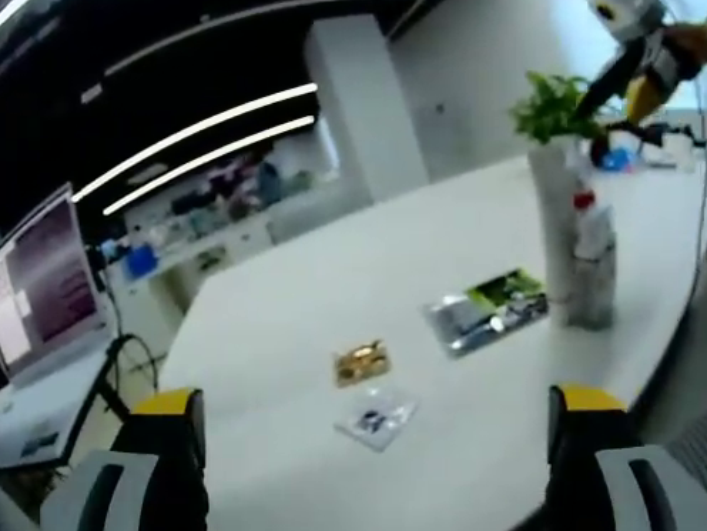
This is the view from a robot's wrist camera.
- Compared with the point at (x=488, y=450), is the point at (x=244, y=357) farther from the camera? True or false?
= true
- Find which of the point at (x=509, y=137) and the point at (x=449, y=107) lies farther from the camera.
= point at (x=449, y=107)
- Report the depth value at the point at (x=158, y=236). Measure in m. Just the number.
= 4.39
